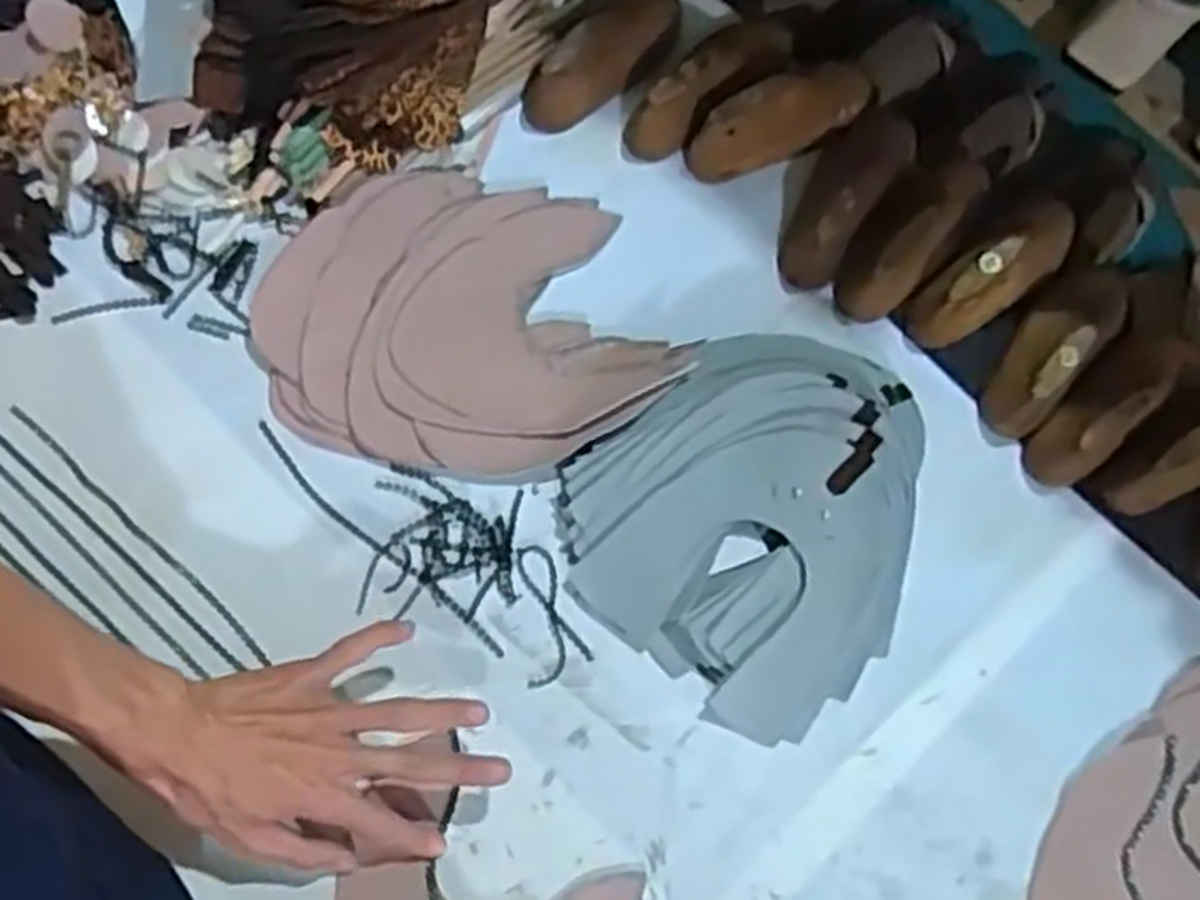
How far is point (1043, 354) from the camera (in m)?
0.66
